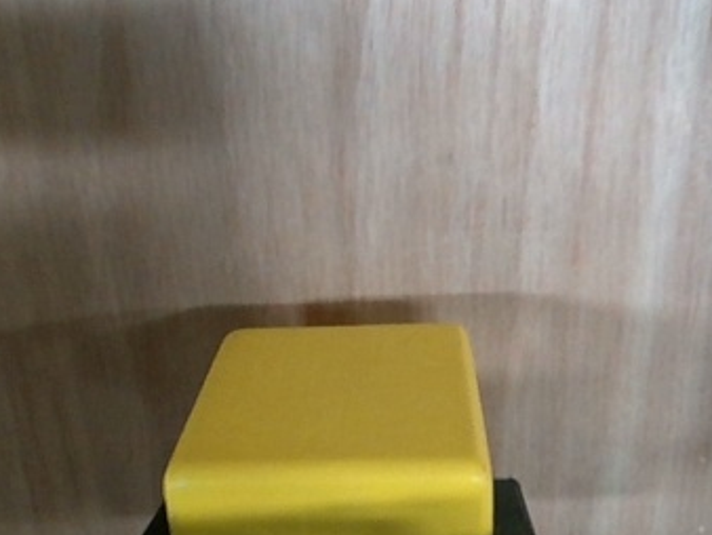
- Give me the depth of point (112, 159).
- 17.2 cm.
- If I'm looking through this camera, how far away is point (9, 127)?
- 17.1 cm.
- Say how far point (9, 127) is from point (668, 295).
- 14.6 cm.
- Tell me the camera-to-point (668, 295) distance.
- 17.9 cm.
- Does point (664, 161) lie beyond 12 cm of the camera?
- Yep.
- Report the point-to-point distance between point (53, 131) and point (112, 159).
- 1.3 cm.
